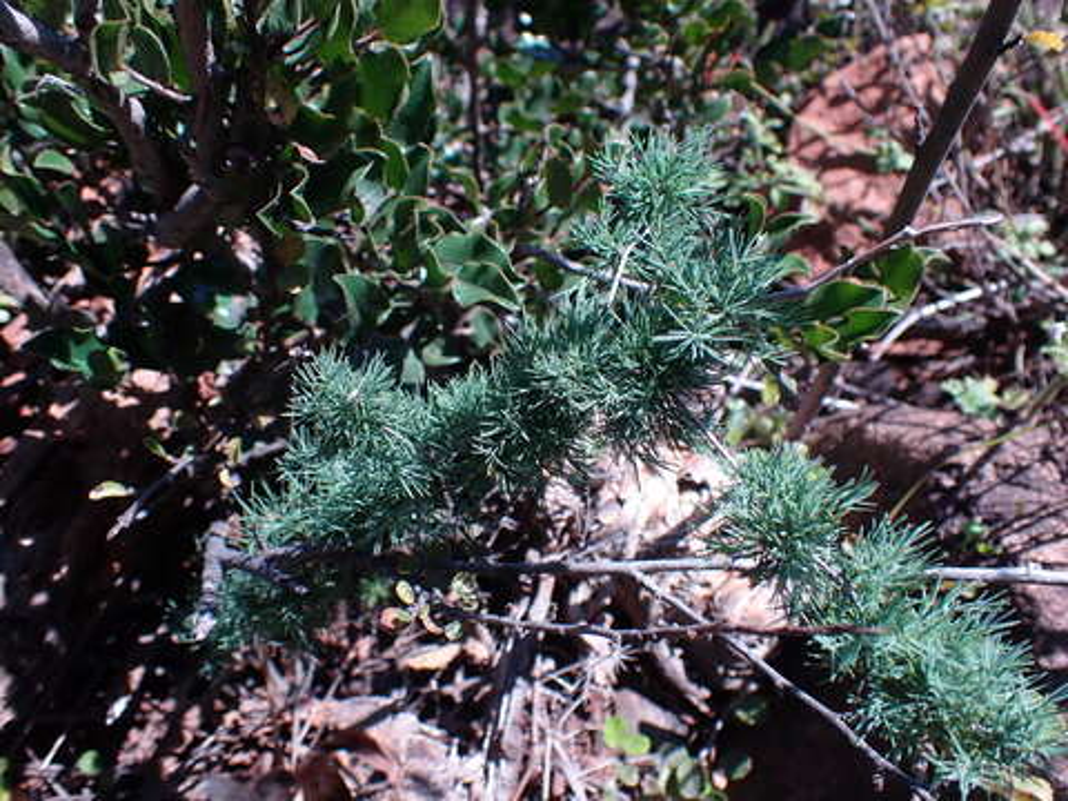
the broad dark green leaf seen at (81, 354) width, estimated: 0.7 in
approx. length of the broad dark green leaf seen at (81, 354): 1.5 in
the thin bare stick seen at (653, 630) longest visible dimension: 5.9 in
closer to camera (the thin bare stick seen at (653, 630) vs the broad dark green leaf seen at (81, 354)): the thin bare stick
